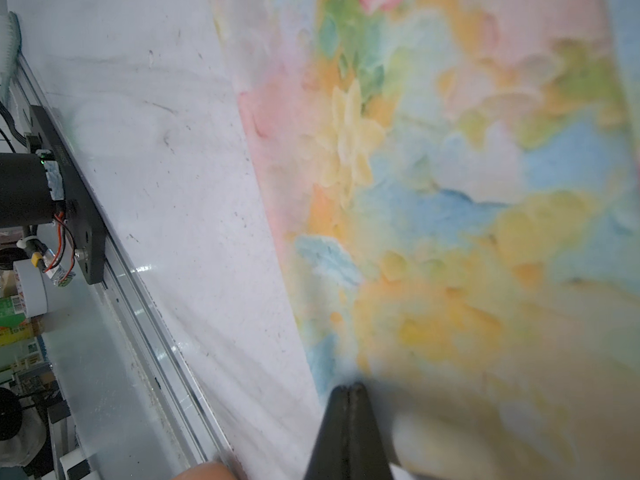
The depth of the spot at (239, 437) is 16.1 cm.
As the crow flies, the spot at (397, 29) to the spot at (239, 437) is 18.1 cm.
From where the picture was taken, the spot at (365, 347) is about 9.1 cm away.
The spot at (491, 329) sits 6.3 cm from the camera.
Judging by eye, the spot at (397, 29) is 5.9 cm from the camera.
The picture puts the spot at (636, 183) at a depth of 4.2 cm.
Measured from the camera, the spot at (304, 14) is 7.6 cm away.
